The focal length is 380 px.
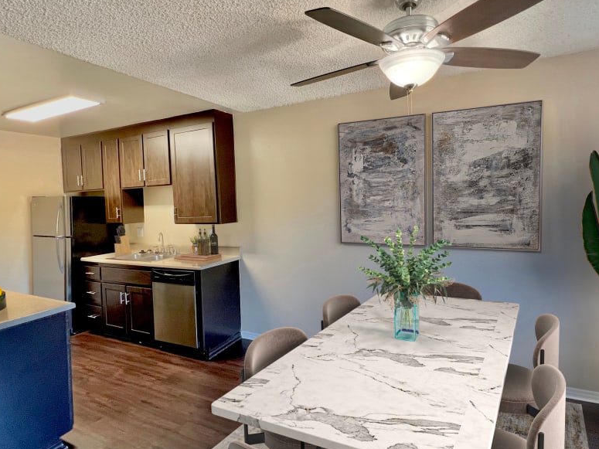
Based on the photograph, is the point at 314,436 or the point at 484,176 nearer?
the point at 314,436

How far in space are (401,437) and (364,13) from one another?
188 cm

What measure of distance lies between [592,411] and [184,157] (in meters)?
4.02

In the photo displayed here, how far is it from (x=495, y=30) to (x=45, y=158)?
5499 millimetres

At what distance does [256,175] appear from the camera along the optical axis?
3.92m

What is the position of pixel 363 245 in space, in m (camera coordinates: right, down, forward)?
(0.58, 0.19, 3.37)

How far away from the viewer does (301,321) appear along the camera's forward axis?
3722mm

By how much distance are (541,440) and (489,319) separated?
0.93 meters

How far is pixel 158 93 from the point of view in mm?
3302

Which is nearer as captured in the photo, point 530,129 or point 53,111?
point 530,129

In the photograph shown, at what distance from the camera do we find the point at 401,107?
3.14 meters

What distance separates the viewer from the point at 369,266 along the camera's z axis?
11.0 ft

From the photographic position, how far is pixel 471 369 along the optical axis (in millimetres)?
1419

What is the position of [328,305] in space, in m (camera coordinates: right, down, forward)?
(0.19, 0.53, 2.43)

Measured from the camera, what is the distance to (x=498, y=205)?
278 cm

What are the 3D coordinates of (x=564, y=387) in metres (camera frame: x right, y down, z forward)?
(0.88, 0.54, 1.24)

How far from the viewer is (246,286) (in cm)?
405

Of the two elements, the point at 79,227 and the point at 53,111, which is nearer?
the point at 53,111

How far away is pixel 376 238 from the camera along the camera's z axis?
3.28 meters

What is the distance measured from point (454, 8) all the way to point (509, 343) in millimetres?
1637

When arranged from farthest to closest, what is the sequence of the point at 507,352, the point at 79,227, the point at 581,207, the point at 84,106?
1. the point at 79,227
2. the point at 84,106
3. the point at 581,207
4. the point at 507,352

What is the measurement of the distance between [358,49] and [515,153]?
4.52 feet

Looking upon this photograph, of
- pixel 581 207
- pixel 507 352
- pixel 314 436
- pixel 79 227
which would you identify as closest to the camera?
pixel 314 436
